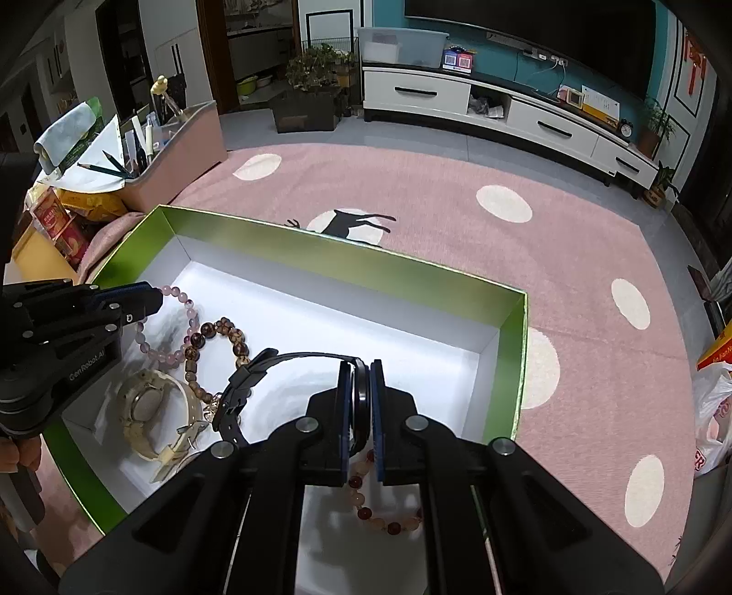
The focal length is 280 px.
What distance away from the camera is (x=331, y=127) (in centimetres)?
141.5

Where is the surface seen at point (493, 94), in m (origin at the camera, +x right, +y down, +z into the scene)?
(0.768, -1.177, 1.189)

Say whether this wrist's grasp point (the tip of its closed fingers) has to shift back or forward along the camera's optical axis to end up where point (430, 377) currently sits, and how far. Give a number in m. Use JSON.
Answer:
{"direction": "forward", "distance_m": 0.047}

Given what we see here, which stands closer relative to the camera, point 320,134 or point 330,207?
point 330,207

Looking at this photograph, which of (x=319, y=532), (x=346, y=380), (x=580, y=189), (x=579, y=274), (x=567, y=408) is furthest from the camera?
(x=580, y=189)

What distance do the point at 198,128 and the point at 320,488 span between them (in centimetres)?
44.4

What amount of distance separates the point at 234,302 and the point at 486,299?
0.185 m

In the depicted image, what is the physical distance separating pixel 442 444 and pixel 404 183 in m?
0.299

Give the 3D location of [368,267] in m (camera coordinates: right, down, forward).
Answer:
(0.003, -0.016, 0.156)

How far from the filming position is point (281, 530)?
0.124ft

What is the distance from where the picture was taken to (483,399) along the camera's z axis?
0.456 ft

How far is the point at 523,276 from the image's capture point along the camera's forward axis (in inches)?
8.95

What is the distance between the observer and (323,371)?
181 millimetres

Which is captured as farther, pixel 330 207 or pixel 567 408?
pixel 330 207

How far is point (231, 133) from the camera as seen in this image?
158.6cm

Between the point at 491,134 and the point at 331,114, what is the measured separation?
94.0 centimetres

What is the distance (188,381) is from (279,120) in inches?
67.69

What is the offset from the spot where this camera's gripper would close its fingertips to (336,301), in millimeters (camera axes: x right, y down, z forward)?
(-19, -33, 68)

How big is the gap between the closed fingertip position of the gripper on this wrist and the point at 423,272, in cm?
6.0

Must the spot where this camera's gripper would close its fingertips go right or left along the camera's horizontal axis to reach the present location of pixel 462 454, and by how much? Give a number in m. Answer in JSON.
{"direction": "right", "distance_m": 0.024}

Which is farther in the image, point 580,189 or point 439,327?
point 580,189

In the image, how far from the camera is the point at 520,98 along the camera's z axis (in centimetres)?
107.6

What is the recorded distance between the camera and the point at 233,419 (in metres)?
0.115

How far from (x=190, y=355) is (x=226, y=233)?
0.311 ft

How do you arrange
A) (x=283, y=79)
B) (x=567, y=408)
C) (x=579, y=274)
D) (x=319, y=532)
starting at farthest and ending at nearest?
1. (x=283, y=79)
2. (x=579, y=274)
3. (x=567, y=408)
4. (x=319, y=532)

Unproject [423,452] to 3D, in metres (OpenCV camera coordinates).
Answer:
(0.016, 0.041, 0.065)

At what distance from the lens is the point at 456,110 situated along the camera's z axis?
1279 millimetres
